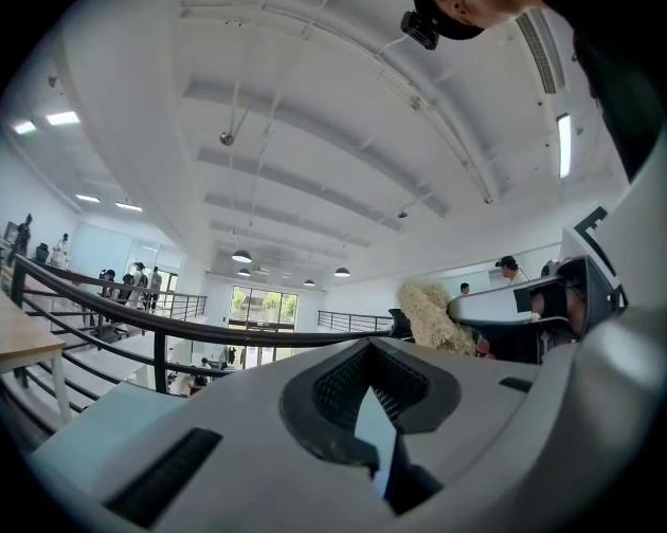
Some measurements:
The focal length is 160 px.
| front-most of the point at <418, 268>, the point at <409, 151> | the point at <409, 151> |
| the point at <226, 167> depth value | 8.2 feet |
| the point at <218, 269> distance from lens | 19.9 feet |
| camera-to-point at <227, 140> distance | 4.3 feet |
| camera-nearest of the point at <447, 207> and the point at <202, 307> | the point at <447, 207> |
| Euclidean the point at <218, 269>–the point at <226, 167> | 16.5 feet |
